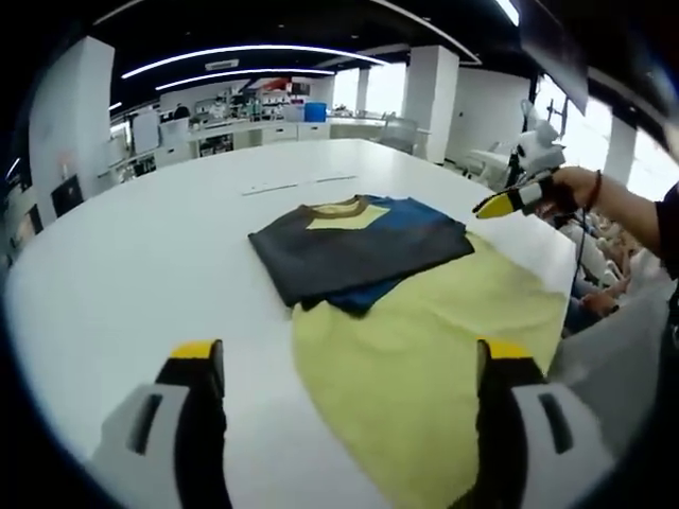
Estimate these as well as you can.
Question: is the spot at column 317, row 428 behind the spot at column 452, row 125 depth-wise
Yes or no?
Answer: no

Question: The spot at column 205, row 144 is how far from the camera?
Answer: 354.7 centimetres

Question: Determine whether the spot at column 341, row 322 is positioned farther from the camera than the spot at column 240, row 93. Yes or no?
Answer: no

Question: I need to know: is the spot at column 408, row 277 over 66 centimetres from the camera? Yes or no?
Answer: no

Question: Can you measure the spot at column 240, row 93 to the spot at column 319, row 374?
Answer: 654.8 centimetres

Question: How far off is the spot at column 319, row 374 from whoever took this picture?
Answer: 16.2 centimetres

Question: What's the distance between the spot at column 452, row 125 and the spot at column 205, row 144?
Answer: 530.6 centimetres

